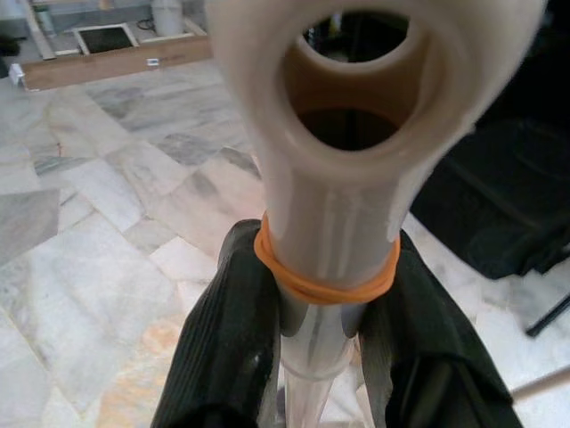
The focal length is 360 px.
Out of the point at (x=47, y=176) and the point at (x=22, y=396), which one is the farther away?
the point at (x=47, y=176)
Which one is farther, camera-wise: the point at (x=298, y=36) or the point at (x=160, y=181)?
the point at (x=160, y=181)
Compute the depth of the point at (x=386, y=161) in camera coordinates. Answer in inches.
2.5 inches
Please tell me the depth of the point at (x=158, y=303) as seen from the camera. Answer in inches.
35.2 inches
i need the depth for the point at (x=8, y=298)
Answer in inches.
34.5 inches
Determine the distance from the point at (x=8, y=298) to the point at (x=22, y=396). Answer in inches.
10.0 inches
